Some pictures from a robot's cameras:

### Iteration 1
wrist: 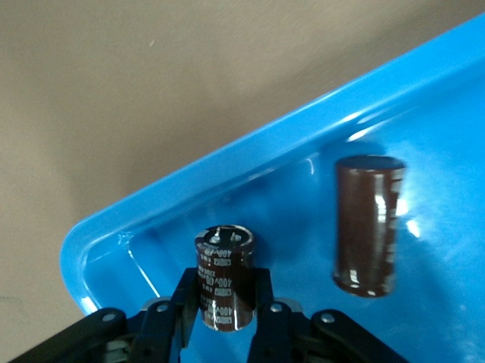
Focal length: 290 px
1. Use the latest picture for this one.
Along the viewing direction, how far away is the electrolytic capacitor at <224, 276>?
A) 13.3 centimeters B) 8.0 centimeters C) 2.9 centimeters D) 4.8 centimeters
A

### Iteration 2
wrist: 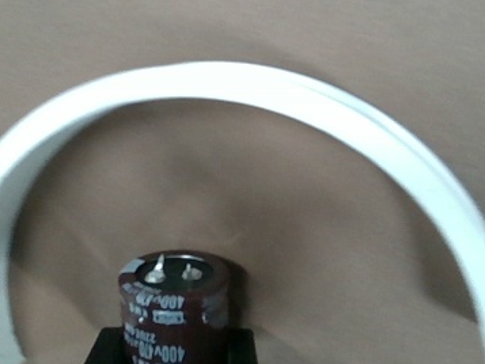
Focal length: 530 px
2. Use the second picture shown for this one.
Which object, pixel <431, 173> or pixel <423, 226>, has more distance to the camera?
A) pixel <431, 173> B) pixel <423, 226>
B
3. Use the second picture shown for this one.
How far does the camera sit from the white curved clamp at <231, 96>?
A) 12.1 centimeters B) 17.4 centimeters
A
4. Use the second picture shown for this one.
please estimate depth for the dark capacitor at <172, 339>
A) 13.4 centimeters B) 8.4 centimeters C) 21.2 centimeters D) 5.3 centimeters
A
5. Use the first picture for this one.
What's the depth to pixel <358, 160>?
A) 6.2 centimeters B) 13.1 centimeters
B
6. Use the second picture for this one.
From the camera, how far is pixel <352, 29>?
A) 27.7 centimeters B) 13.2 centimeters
B
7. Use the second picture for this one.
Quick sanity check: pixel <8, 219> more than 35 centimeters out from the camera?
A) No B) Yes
A
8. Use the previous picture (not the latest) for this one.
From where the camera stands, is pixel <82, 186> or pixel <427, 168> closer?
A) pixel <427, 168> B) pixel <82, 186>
A
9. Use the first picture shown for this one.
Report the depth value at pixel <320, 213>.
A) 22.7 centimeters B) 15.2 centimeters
B
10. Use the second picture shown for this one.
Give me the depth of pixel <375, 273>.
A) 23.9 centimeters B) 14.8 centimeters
B
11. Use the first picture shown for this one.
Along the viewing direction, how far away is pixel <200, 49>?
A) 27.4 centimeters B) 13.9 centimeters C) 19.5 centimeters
B
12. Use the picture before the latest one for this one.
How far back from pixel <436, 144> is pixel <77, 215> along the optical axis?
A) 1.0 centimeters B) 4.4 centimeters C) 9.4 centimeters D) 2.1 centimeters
B
